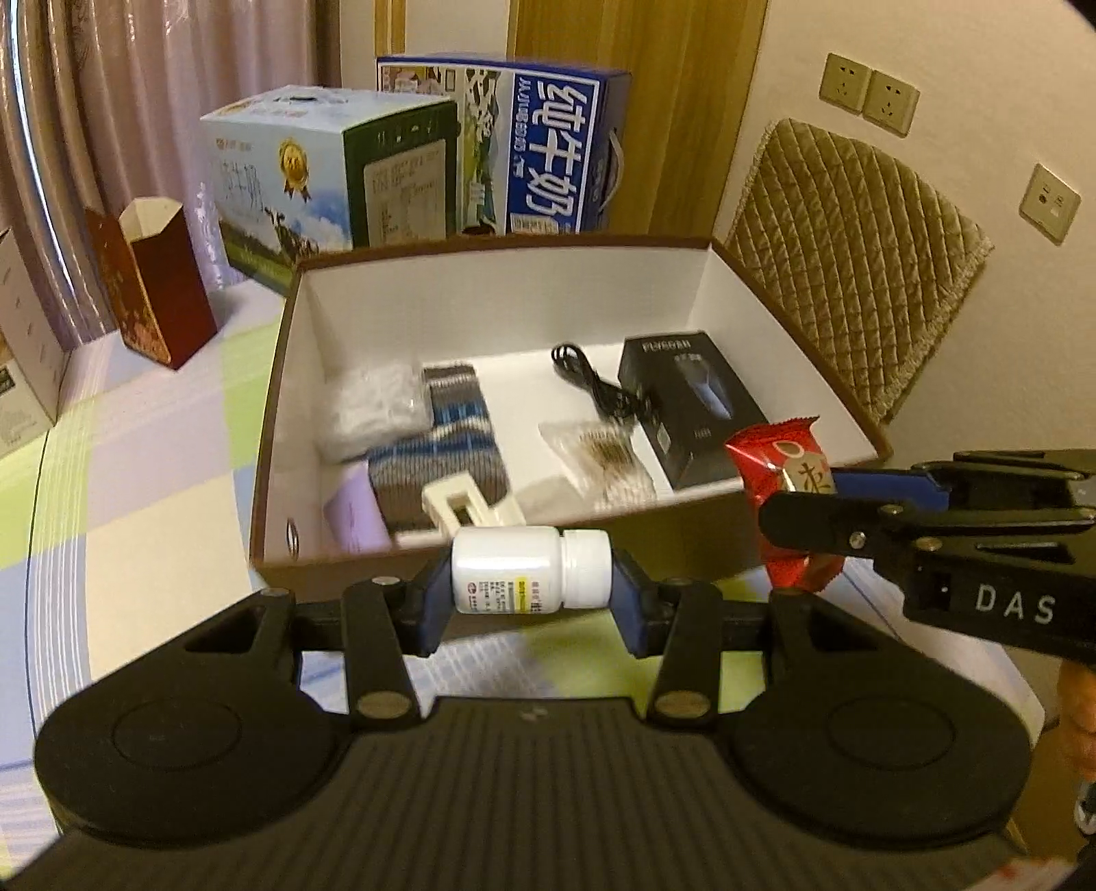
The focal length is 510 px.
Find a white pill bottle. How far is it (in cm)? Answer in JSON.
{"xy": [512, 567], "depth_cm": 13.4}
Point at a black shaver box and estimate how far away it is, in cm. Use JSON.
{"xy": [698, 404], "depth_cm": 36.0}
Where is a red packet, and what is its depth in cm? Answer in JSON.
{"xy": [774, 456], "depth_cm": 16.0}
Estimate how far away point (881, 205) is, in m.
0.576
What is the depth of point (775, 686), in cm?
6.1
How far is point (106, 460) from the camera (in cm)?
32.6
